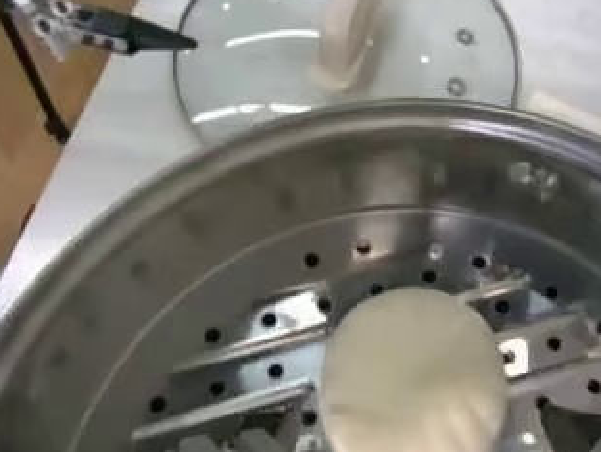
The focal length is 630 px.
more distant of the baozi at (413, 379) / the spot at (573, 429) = the baozi at (413, 379)
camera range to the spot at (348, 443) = 22.8 centimetres
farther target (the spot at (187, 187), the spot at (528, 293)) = the spot at (528, 293)
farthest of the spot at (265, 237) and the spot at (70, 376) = the spot at (265, 237)
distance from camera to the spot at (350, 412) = 22.9 centimetres
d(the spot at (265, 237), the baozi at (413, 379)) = 9.9 centimetres
